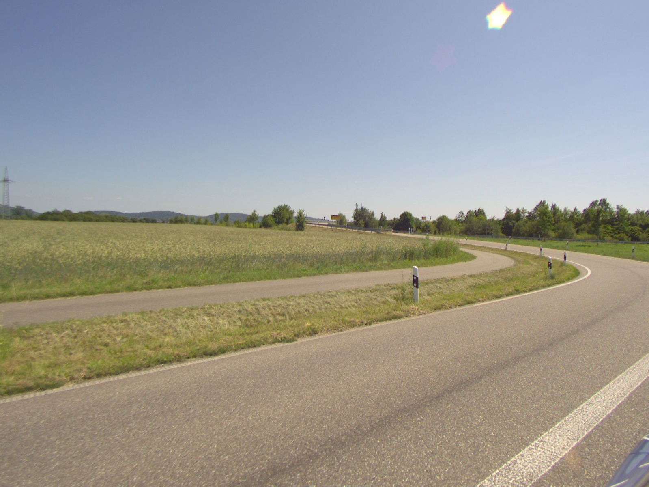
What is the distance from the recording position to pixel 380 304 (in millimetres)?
10789

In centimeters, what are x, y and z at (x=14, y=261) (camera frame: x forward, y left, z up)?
(1189, 900, -48)

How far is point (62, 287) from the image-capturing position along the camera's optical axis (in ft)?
34.9

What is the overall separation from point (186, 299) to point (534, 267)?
20.7 meters

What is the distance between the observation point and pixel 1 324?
705 cm

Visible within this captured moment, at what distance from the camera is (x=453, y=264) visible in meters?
22.1

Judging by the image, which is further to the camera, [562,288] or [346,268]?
[346,268]

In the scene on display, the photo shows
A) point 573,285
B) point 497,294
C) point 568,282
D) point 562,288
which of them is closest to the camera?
point 497,294

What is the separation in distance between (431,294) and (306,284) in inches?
156

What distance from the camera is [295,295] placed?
1017 centimetres

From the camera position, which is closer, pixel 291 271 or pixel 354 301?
pixel 354 301

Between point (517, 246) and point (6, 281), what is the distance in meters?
48.9

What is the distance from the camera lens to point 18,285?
34.5 ft

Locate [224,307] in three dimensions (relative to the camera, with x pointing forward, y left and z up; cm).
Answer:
(870, 215, -130)

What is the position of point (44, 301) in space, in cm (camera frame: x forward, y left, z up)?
(931, 637, -127)

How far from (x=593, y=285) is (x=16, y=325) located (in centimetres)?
1608

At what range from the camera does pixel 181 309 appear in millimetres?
8299

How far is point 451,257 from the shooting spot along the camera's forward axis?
84.2 feet

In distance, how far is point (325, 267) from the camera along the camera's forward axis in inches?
661

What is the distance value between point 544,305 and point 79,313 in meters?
10.2

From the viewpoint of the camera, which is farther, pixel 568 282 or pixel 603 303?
pixel 568 282

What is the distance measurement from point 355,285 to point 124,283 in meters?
6.67

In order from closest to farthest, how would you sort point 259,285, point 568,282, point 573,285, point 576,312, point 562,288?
point 576,312 → point 259,285 → point 562,288 → point 573,285 → point 568,282
